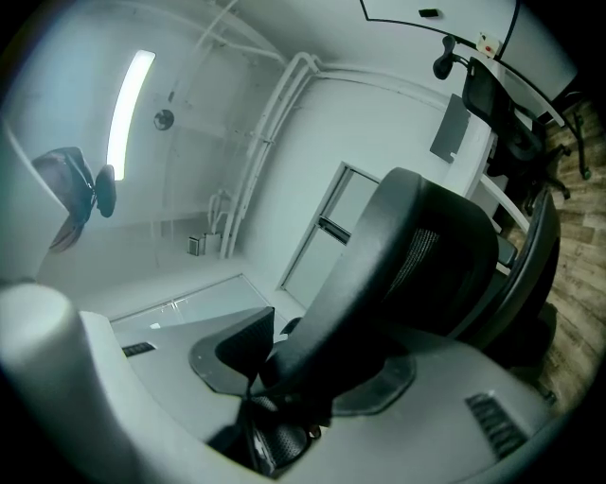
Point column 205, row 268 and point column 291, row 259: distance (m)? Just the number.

1.40

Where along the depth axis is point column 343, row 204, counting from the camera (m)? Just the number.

1.67

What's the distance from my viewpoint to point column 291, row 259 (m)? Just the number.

2.01

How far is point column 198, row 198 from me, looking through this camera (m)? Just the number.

2.06

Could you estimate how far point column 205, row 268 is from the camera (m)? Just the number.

2.03

